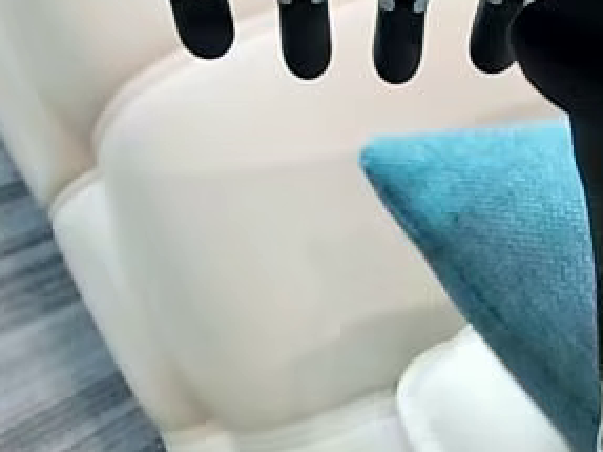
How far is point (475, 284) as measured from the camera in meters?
0.191

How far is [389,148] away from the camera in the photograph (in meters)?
0.209

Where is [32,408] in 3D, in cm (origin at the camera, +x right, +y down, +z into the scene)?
(-22.8, 15.6, 59.3)

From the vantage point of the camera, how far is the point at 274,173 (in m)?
0.297

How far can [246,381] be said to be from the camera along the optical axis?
0.332 m

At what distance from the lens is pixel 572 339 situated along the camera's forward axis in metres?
0.170

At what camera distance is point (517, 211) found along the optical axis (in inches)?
7.08

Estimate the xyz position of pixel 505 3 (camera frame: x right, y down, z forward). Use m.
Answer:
(0.048, -0.053, 0.150)

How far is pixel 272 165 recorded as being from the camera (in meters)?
0.297

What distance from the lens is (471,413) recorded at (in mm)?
260

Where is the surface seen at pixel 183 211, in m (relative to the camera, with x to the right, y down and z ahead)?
(-0.056, -0.007, 0.320)

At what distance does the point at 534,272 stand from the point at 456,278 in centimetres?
2.8

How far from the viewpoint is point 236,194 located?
0.994 ft
